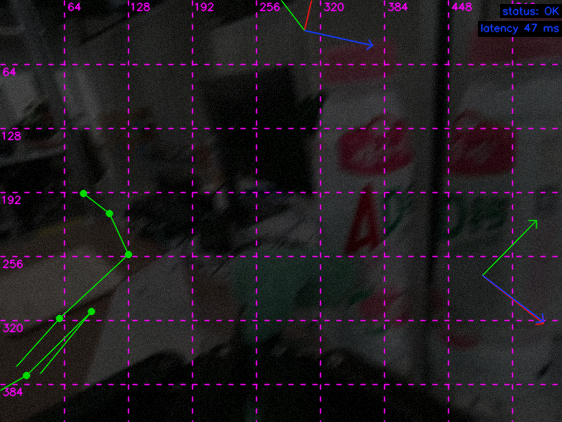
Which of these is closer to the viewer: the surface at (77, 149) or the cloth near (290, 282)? cloth near (290, 282)
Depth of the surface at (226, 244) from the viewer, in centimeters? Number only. 85.1
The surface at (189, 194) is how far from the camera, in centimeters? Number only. 110.2
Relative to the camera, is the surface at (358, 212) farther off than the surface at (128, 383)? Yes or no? yes
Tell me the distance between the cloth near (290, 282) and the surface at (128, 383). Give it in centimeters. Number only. 6.5
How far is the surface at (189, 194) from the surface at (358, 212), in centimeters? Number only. 98.0
